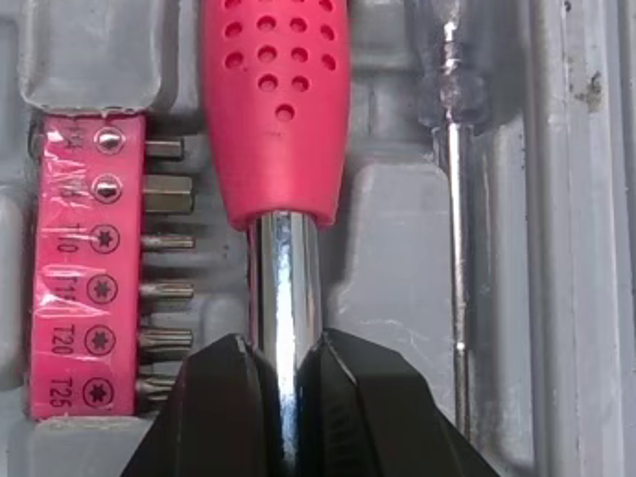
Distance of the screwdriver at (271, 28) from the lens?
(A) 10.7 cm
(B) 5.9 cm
(A)
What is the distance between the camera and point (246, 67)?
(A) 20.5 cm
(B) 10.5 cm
(B)
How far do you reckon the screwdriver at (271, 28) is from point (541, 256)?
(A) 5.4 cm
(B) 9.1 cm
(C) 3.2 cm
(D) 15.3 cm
(A)
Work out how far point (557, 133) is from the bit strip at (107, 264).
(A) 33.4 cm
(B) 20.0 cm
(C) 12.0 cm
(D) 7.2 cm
(D)
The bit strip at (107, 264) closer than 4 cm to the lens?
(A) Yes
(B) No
(B)
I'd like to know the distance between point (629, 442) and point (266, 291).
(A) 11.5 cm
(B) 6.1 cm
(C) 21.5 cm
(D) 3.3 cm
(B)
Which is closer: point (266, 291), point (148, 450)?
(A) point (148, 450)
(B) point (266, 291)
(A)
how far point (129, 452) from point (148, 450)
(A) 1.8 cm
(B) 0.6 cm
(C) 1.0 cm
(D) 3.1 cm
(D)
